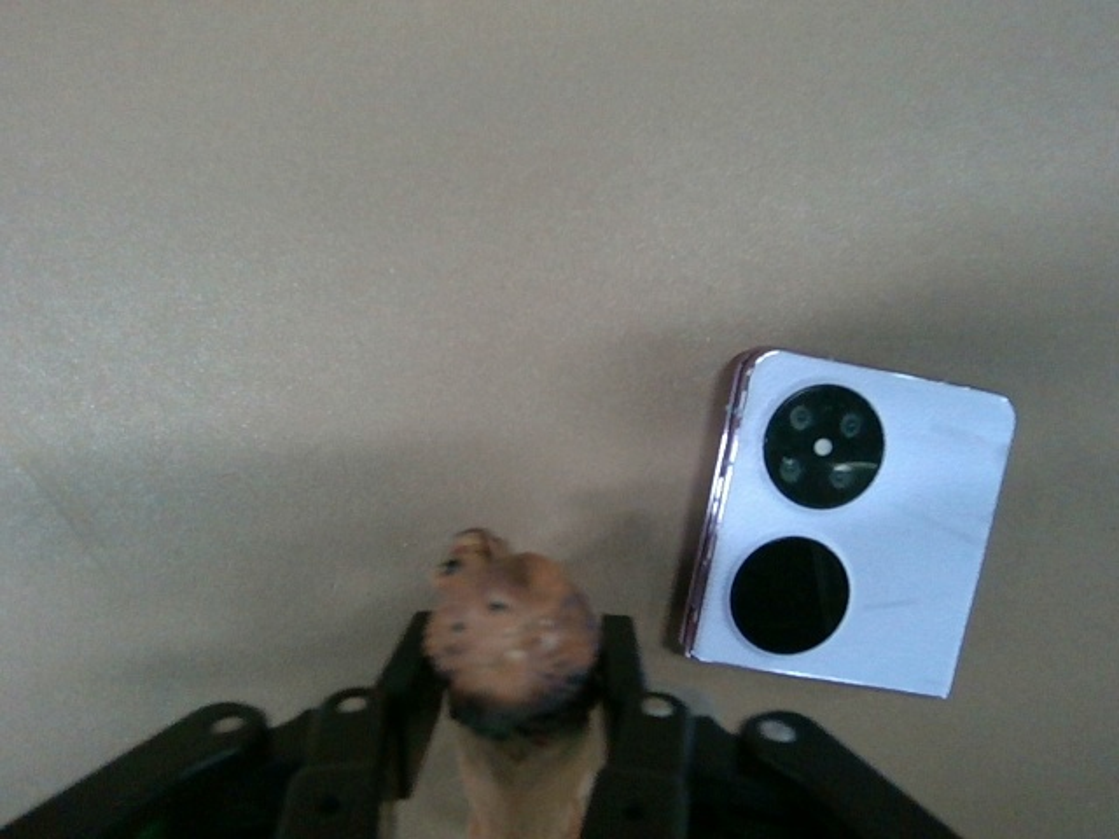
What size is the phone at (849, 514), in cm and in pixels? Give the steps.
True size ≈ 8.0 cm
Endpoints: (817, 677), (879, 370)
Size in the image = √((879 - 817)² + (677 - 370)²) = 313 px
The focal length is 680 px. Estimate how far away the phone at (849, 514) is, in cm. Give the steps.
Depth = focal length × true size / size in the image = 680 × 8.0 / 313 = 17.4 cm
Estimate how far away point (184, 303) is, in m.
0.17
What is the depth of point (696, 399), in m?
0.18
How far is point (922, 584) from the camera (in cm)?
17.4
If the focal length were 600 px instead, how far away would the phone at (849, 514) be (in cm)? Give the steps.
Depth = focal length × true size / size in the image = 600 × 8.0 / 313 = 15.3 cm
